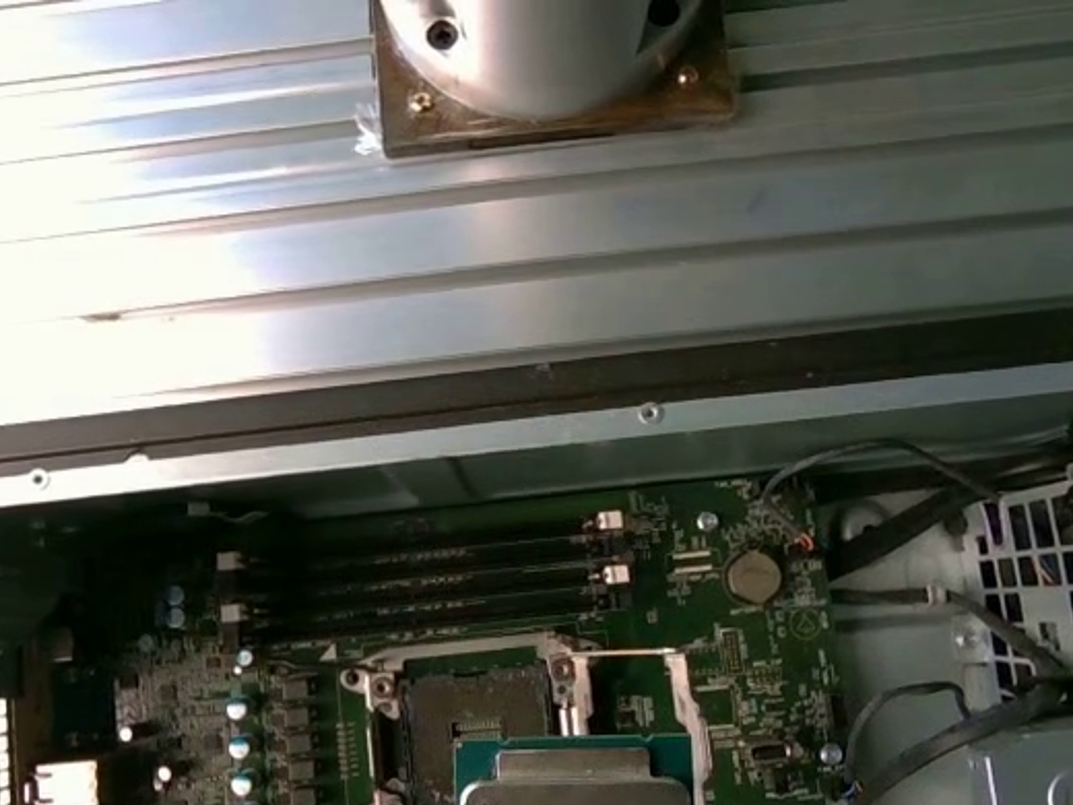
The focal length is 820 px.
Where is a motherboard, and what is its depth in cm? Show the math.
Position in the image: (308, 671)
Opposite edges: (114, 716), (836, 690)
Size in pixels = sqrt((836 - 114)**2 + (716 - 690)**2) = 722 px
Physical size ~ 28.5 cm
Distance from the camera = focal length * physical size / size in pixels = 820 * 28.5 / 722 = 32.4 cm
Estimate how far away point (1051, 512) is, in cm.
27.6
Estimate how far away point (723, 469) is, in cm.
31.8
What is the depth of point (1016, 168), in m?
0.336
